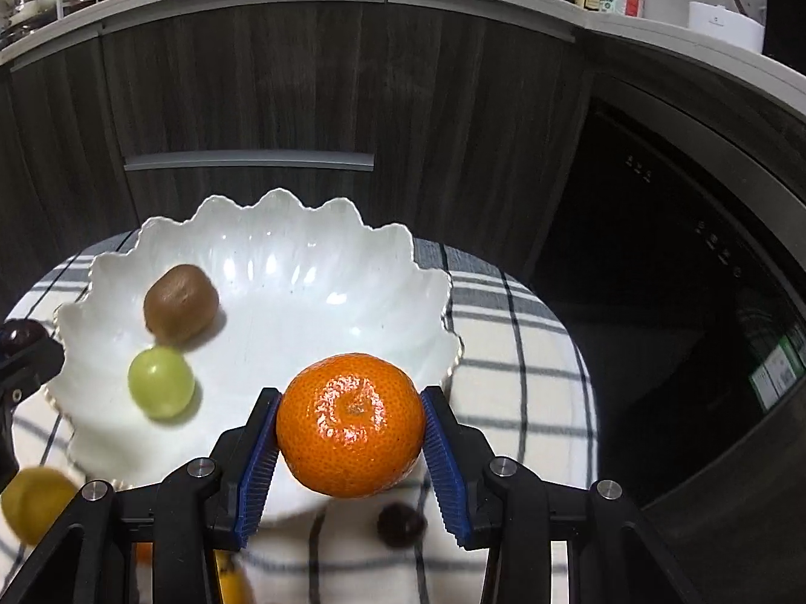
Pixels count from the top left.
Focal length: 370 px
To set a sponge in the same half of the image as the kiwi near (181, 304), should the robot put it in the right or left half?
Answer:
Left
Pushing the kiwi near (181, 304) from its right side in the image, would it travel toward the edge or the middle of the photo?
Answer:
The edge
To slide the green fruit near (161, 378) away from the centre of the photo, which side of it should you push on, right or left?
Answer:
Right
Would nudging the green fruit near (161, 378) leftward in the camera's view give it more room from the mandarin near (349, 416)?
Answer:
Yes
